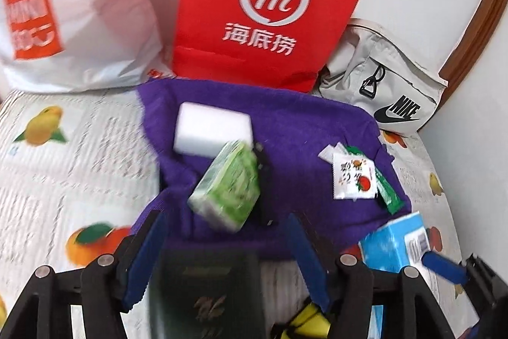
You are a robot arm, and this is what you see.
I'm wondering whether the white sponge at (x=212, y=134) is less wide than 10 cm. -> Yep
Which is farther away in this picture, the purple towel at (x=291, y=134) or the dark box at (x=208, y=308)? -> The purple towel
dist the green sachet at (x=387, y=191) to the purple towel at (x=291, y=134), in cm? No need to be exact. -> 16 cm
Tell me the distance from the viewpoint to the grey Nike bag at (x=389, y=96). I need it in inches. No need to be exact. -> 13 in
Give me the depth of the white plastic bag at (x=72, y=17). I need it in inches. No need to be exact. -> 6 in
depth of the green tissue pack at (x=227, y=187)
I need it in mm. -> 192 mm
